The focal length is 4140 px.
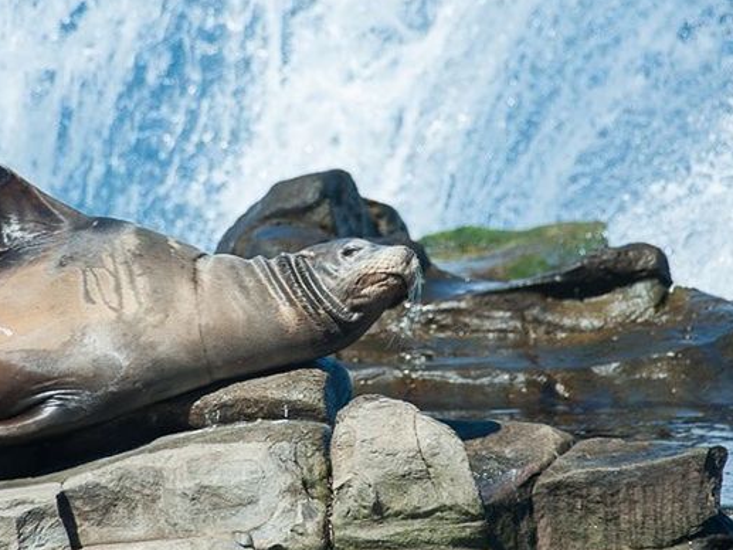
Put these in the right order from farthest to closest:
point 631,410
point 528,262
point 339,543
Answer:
point 528,262 > point 631,410 > point 339,543

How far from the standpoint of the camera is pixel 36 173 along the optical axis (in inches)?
1249

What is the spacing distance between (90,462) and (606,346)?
23.1 ft

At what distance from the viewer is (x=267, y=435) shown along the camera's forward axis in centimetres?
1110

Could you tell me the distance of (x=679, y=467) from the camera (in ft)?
36.4

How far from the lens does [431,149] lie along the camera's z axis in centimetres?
3039

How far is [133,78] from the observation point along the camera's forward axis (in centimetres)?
3342

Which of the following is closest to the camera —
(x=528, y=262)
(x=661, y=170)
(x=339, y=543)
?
(x=339, y=543)

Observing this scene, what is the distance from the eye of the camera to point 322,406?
11.6 meters

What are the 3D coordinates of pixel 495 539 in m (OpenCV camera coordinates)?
(0.34, 0.69, 10.86)

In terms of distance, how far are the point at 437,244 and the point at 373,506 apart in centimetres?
1352

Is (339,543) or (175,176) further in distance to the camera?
(175,176)

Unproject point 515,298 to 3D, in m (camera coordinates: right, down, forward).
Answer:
(0.68, 0.11, 18.96)

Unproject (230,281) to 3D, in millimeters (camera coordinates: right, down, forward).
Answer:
(-384, 18, 11706)

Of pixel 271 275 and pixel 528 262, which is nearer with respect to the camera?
pixel 271 275

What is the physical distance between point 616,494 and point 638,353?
22.6 feet

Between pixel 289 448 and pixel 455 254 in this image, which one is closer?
pixel 289 448

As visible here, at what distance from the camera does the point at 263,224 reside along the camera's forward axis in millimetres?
19368

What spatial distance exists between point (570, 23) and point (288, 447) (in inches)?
845

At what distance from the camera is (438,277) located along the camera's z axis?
1991 cm

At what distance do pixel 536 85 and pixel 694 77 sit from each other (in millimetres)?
1365

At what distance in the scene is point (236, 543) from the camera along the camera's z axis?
1071 cm

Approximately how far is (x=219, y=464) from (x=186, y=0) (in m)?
23.4
